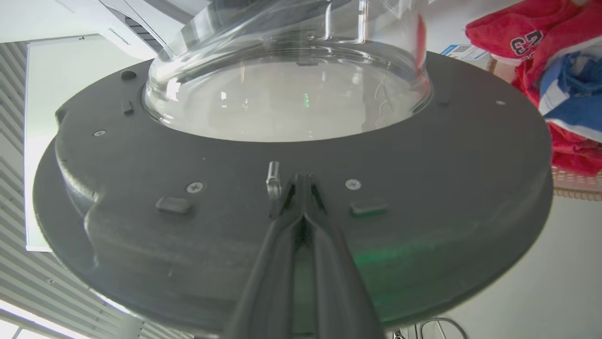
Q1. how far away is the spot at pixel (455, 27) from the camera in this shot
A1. It's about 420 mm away.

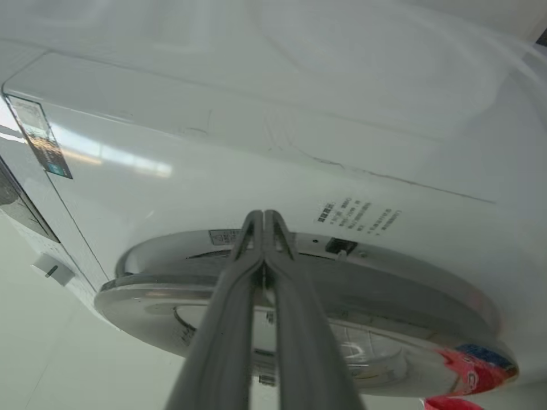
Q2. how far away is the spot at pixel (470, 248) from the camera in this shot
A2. It's about 195 mm away.

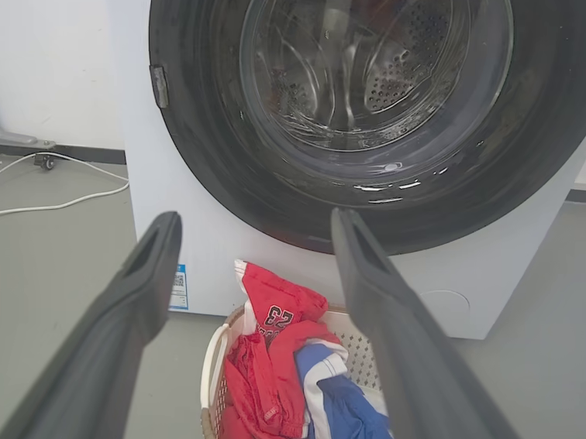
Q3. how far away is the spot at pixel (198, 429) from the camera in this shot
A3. It's about 550 mm away.

